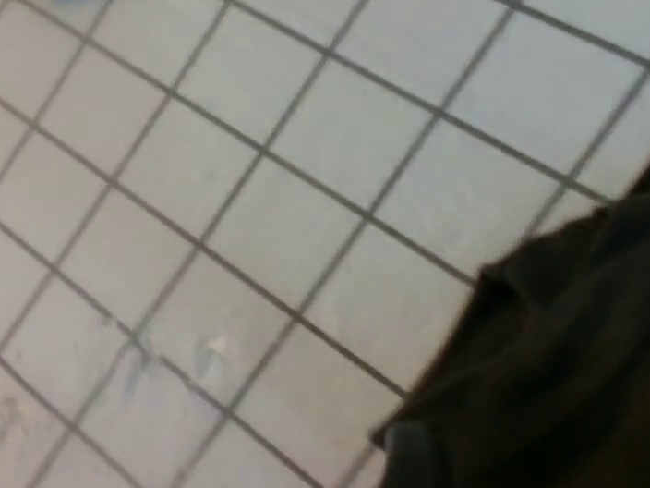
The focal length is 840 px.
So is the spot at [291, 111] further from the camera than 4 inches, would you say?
Yes.

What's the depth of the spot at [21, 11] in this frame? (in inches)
13.1 inches.

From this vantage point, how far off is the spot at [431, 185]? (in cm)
25.2 centimetres.

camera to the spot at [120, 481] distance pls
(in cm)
27.5 centimetres.

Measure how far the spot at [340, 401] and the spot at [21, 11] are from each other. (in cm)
20.2 centimetres.

